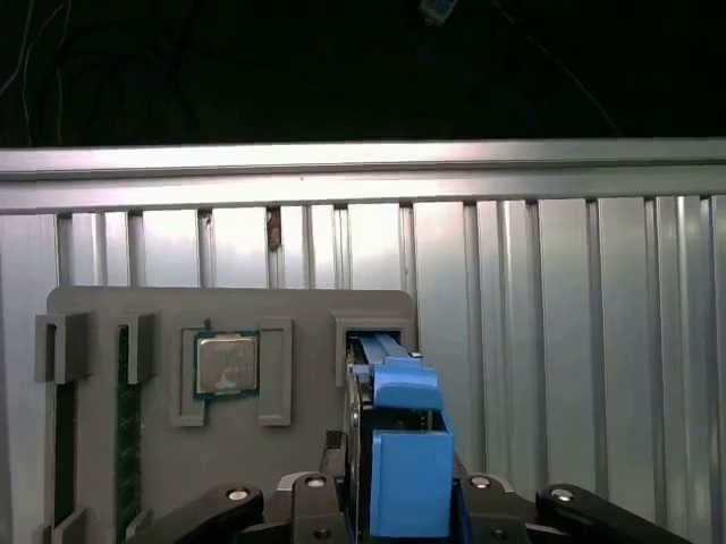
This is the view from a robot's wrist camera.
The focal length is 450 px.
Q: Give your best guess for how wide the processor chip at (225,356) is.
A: Roughly 33 mm.
